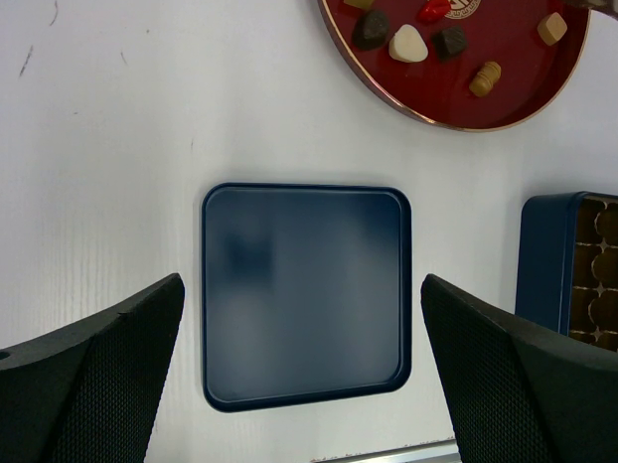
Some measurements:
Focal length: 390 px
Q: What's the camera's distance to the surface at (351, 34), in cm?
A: Looks like 34.7 centimetres.
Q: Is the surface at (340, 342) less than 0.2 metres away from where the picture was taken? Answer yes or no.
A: No
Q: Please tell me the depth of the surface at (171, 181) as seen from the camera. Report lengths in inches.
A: It's about 12.1 inches away.
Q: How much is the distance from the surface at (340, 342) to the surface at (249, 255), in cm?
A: Approximately 11.2 centimetres.
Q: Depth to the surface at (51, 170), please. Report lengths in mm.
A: About 283 millimetres from the camera.
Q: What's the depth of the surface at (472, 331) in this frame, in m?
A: Around 0.105 metres.
